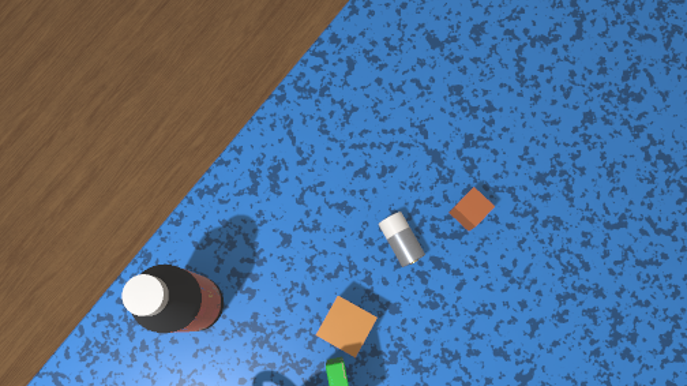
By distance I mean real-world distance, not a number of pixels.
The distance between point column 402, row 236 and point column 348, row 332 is 10.8 centimetres.
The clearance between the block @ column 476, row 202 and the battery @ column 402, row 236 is 4.6 centimetres.
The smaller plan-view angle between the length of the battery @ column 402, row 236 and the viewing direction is 33°.
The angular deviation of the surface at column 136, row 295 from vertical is 90°.
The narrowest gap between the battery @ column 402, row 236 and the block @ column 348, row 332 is 5.7 centimetres.
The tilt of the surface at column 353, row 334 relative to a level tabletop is 0°.
